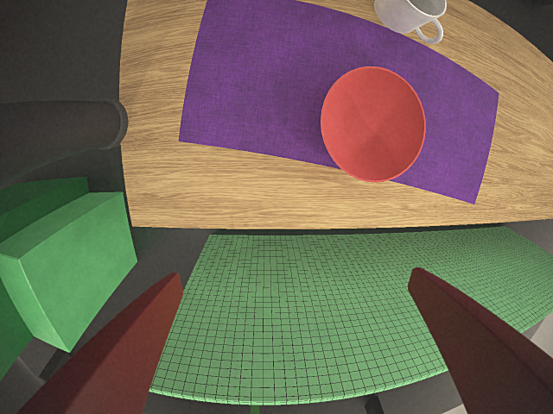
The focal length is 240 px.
What's the camera depth reading for the point at (395, 308) (cm)? Digits only. -> 63.8
Is the point at (11, 144) more remote from the camera than the bowl seen at (372, 124)? (yes/no) -> No
Straight-line distance, the point at (11, 144) to the bowl seen at (372, 124) (cm)? Digits only. -> 46.3
Does the camera see the mug seen at (410, 17) at a greater distance than the point at (152, 135)? (yes/no) -> No
